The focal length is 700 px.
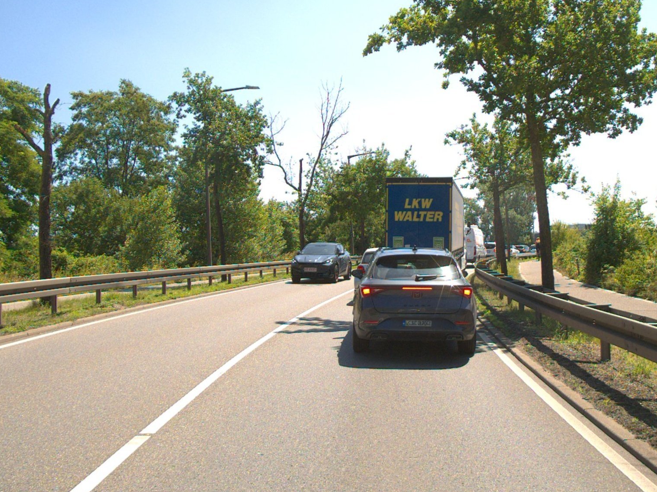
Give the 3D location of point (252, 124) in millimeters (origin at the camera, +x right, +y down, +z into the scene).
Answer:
(-2832, -4339, 26178)

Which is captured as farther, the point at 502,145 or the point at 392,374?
the point at 502,145

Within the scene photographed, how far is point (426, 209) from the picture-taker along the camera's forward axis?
26.6 metres

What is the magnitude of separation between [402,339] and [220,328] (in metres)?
4.65

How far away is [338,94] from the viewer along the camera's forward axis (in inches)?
1529

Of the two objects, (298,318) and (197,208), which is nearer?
(298,318)

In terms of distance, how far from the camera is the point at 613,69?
13885mm

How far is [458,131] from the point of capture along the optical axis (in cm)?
2428

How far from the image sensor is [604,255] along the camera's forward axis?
22511 mm

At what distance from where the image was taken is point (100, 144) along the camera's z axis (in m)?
51.0

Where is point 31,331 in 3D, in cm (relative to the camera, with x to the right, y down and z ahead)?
(-482, 132, 1161)

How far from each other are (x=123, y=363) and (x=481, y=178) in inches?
709

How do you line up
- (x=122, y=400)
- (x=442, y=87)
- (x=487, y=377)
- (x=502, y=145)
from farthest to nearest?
(x=502, y=145) > (x=442, y=87) > (x=487, y=377) > (x=122, y=400)

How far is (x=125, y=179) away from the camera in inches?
2016

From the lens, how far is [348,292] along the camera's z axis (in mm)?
22741

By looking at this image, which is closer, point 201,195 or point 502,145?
point 502,145

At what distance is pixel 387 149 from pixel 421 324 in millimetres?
41321

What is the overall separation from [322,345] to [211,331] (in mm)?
2573

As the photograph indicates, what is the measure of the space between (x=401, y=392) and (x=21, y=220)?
92.7 ft

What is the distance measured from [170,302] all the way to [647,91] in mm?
12153

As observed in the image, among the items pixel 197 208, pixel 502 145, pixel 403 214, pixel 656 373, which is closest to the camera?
pixel 656 373

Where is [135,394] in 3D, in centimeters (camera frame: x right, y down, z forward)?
(-195, 143, 716)

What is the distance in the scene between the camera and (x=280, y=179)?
38.7 m
